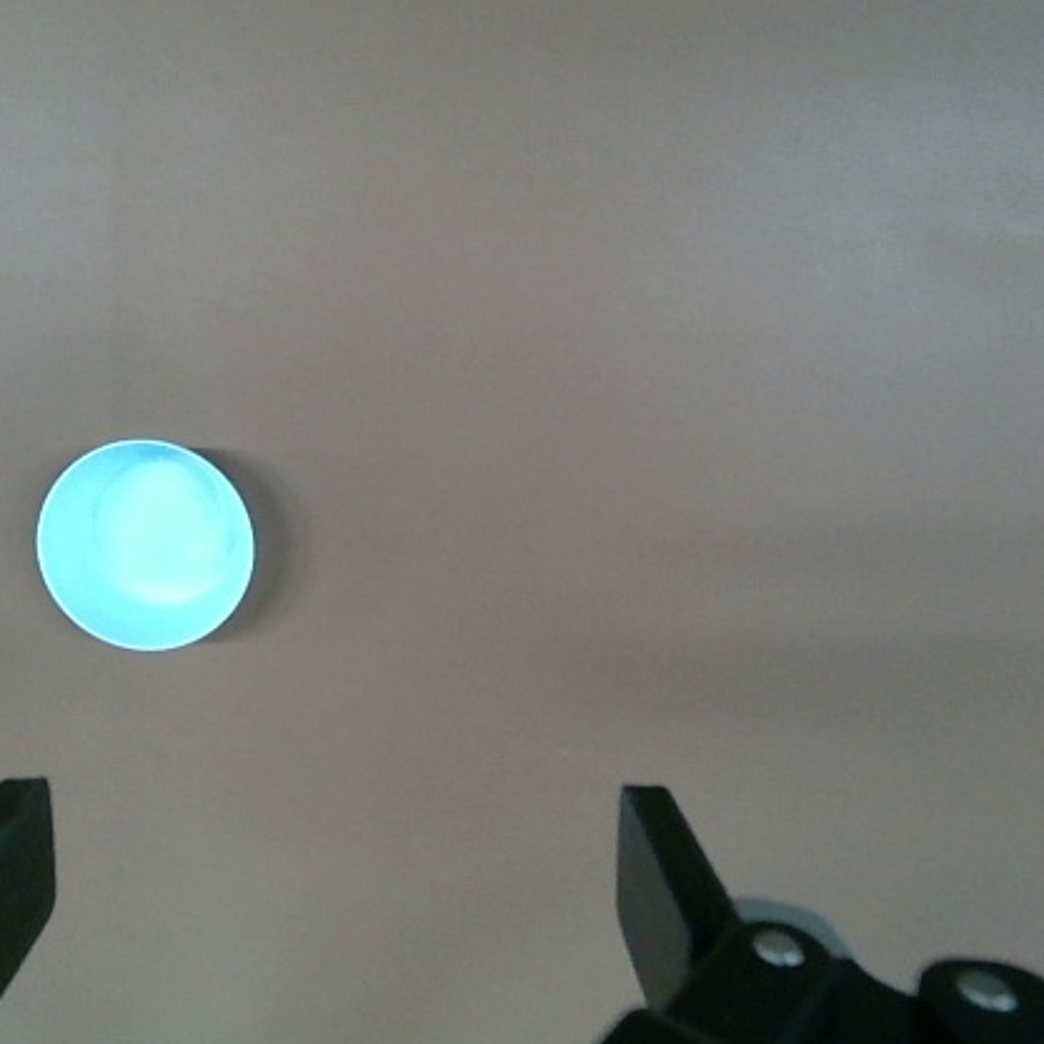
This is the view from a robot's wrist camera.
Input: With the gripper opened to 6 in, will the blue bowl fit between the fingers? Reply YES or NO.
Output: YES
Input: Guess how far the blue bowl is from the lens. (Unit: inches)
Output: About 22.7 in from the camera.
